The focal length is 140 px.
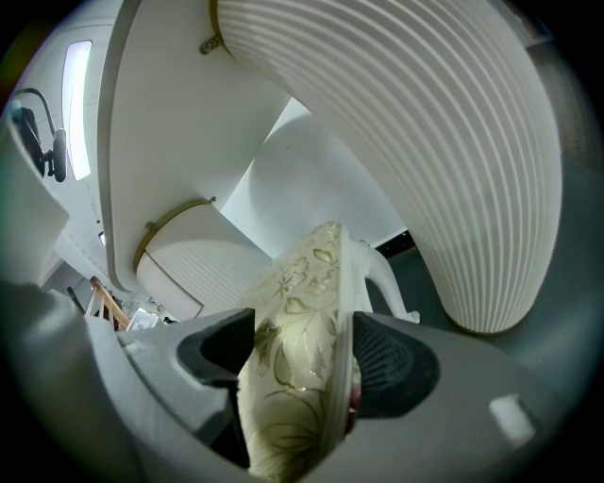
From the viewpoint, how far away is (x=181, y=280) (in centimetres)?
29.9

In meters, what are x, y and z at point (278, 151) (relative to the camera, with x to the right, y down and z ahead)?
(-0.093, -0.346, 0.492)

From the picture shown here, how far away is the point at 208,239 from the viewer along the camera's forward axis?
36.9 centimetres

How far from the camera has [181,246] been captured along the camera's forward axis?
1.029 feet

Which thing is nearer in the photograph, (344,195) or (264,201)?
(344,195)

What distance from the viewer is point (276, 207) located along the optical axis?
0.64m

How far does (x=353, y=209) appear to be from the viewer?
54.4 cm

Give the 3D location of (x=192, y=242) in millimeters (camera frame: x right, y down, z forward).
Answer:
(-305, 5, 334)

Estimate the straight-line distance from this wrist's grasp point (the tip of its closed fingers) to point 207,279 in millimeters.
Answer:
345

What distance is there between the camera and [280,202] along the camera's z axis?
61.9 cm

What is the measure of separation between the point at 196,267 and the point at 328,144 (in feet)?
1.84

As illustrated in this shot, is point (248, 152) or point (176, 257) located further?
point (248, 152)

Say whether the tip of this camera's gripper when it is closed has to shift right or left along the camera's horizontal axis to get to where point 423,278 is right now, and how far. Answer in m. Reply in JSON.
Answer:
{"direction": "right", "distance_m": 0.438}

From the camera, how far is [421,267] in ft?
1.47

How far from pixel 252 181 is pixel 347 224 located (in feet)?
1.52

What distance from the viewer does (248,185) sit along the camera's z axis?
0.61 m

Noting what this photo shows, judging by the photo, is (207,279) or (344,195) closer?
(207,279)

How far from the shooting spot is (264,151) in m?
0.51

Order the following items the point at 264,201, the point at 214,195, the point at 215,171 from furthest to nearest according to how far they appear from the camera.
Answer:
1. the point at 264,201
2. the point at 214,195
3. the point at 215,171

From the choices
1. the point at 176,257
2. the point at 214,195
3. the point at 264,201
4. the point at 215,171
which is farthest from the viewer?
the point at 264,201

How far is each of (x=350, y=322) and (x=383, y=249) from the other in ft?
2.04

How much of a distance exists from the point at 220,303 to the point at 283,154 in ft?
1.79

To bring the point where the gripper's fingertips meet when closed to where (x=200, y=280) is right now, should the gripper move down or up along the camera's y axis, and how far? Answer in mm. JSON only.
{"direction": "down", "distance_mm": 53}

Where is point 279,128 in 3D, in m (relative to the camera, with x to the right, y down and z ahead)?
(-0.086, -0.417, 0.444)

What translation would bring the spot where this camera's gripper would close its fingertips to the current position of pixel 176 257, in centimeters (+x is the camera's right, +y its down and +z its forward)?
(-32.4, -1.1, 19.5)

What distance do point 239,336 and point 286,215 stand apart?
0.61 m

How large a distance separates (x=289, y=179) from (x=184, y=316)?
579 millimetres
